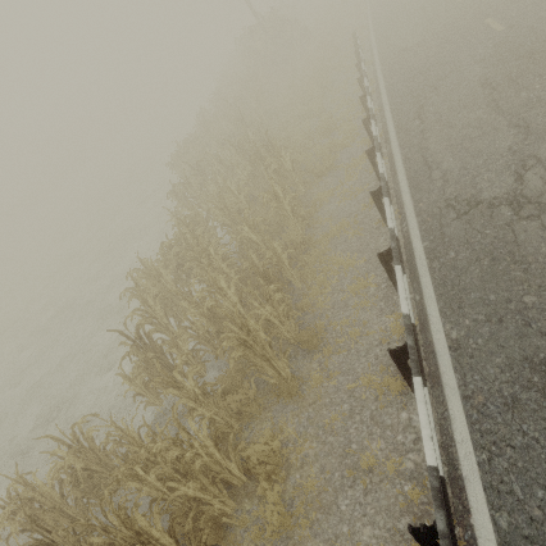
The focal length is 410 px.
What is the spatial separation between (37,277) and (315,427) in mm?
24138

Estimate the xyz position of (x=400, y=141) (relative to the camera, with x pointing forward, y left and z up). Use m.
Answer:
(11.07, -3.34, 3.51)

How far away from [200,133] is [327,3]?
96.7 feet

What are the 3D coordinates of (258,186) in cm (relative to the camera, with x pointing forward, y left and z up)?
(1387, 55, 297)

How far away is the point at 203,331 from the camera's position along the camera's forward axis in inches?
323

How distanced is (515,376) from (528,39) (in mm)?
10369

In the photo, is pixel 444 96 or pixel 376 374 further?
pixel 444 96

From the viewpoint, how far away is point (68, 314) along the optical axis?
16586mm

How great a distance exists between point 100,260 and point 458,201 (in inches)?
667

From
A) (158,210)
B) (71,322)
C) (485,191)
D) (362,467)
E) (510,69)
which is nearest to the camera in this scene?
(362,467)

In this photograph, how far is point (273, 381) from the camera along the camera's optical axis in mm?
6709

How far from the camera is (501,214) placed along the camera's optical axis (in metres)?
7.12

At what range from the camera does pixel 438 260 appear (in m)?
7.17

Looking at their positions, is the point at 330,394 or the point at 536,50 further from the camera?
the point at 536,50

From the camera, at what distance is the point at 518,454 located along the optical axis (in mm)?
4545

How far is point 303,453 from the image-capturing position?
6033 millimetres

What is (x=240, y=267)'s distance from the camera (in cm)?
969

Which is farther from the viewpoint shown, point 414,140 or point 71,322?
point 71,322

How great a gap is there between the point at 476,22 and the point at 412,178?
884 cm

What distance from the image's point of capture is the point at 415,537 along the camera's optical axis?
3.87 m

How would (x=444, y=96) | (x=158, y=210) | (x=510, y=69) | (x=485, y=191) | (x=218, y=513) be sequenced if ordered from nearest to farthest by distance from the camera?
1. (x=218, y=513)
2. (x=485, y=191)
3. (x=510, y=69)
4. (x=444, y=96)
5. (x=158, y=210)
